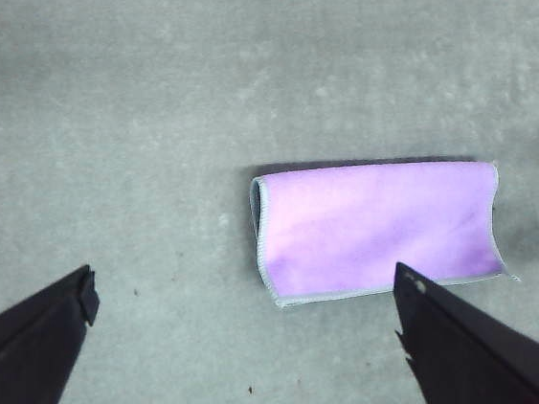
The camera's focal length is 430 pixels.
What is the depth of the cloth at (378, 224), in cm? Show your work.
Real size ≈ 11.5 cm
Edges: (371, 164), (386, 290)
Apparent size = sqrt((386 - 371)^2 + (290 - 164)^2) = 127 px
Depth = focal length * real size / apparent size = 430 * 11.5 / 127 = 38.9 cm
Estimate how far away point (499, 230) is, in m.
0.46
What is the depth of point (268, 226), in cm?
34.5
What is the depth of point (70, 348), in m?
0.11
